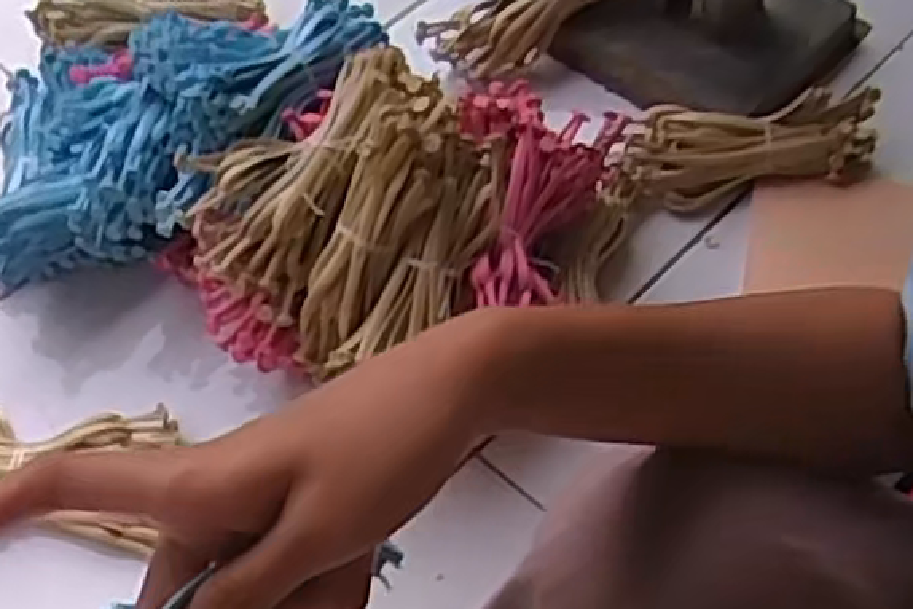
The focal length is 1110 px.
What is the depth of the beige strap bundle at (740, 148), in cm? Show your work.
Opposite edges: (608, 168), (877, 136)
Actual size: about 23.3 cm
Size in pixels = sqrt((877 - 608)^2 + (168 - 136)^2) = 271 px
Depth = focal length * actual size / size in pixels = 1110 * 23.3 / 271 = 95.4 cm
